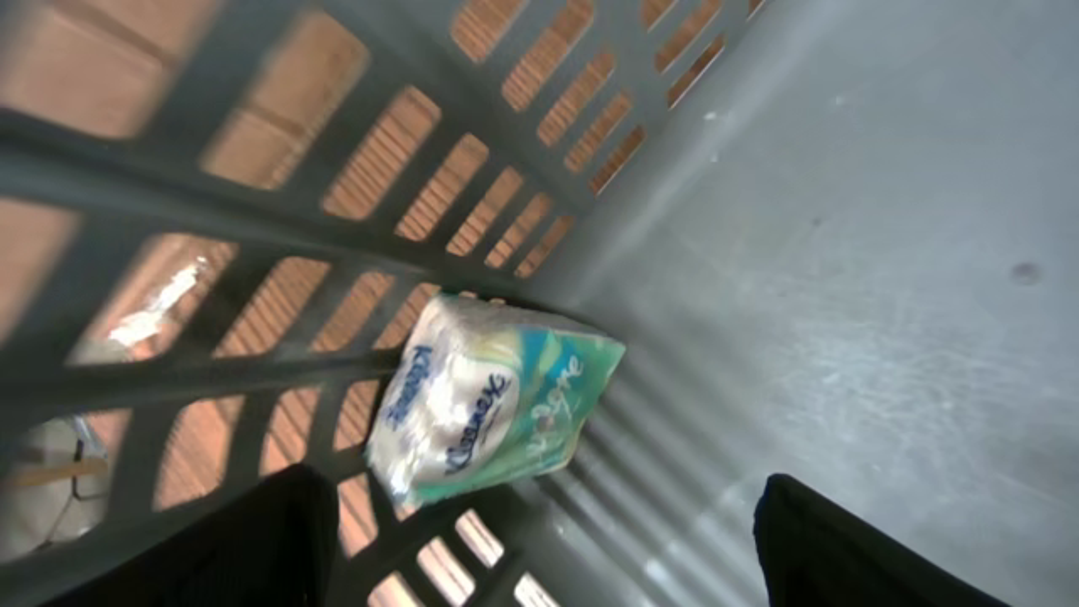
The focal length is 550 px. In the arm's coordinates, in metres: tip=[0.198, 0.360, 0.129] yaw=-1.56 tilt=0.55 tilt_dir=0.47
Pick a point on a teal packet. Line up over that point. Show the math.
Teal packet: at (508, 368)
Going straight down, the gripper lands at: (617, 408)
Error right in the picture ≈ -0.020 m
Error up in the picture ≈ 0.019 m
Picture right, in the arm's axes = (cos(yaw), sin(yaw)) = (cos(-1.56), sin(-1.56)) = (0.011, -1.000)
Picture up, in the arm's axes = (-sin(yaw), cos(yaw)) = (1.000, 0.011)
Move = error right * picture right + error up * picture up = -0.020 * (0.011, -1.000) + 0.019 * (1.000, 0.011) = (0.019, 0.020) m
New position = tip + move = (0.198, 0.360) + (0.019, 0.020) = (0.217, 0.380) m
Distance to move = sqrt(0.019^2 + 0.020^2) = 0.028 m
Lined up before moving (within 0.02 m)? 0.028 >= 0.02, so no
